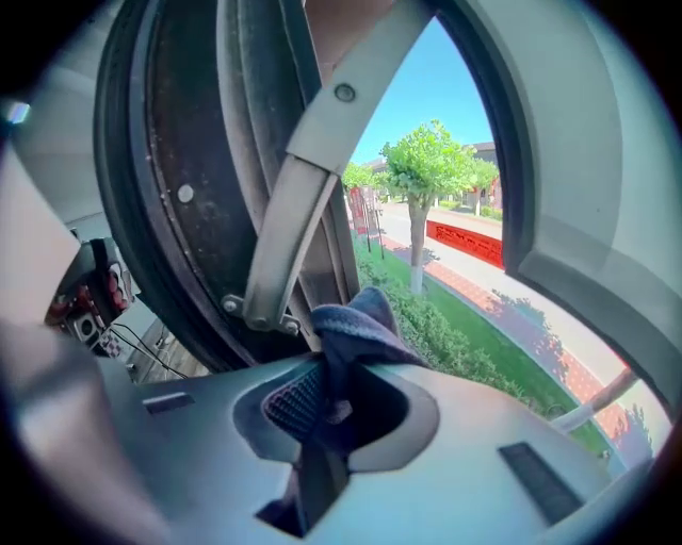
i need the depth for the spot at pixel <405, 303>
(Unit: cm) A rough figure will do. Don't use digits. three hundred forty-seven centimetres
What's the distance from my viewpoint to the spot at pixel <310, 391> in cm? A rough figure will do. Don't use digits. eight centimetres
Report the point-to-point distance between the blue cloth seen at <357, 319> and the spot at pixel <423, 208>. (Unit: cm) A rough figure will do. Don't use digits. three hundred ninety-one centimetres
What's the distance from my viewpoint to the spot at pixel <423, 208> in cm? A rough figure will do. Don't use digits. three hundred twenty-five centimetres
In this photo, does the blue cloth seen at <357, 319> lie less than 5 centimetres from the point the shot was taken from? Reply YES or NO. NO
